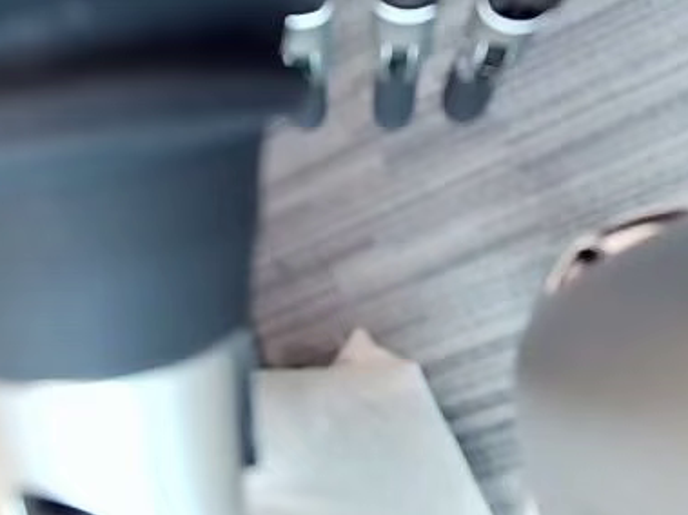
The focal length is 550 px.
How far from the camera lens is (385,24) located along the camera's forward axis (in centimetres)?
12.9

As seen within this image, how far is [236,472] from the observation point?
0.253ft

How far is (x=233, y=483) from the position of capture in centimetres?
7.6

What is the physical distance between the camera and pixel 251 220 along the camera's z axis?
64mm

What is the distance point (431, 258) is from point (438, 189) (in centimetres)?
7.9

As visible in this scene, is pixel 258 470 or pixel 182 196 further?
pixel 258 470

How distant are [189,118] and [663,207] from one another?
60.6 centimetres

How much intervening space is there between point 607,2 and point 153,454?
698 mm

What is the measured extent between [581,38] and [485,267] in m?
0.276

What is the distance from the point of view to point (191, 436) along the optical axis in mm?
67

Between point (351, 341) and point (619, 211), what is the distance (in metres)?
0.307

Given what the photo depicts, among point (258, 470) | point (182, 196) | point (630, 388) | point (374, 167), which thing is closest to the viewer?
point (182, 196)

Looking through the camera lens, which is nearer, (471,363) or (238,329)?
(238,329)

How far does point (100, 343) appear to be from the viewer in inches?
2.33

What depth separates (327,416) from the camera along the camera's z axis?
41.3 cm

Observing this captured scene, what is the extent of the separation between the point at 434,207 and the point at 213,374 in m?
0.568

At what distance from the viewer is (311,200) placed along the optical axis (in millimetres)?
662

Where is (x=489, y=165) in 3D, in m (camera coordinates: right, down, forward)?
(0.159, -0.102, 0.610)

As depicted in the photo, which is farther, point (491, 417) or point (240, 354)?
point (491, 417)

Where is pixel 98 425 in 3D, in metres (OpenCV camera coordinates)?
(-0.029, 0.019, 0.063)

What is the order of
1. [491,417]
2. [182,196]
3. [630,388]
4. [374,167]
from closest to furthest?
[182,196]
[630,388]
[491,417]
[374,167]

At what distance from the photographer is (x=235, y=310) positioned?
6.6cm

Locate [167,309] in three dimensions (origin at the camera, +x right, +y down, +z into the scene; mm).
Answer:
(-20, 6, 60)
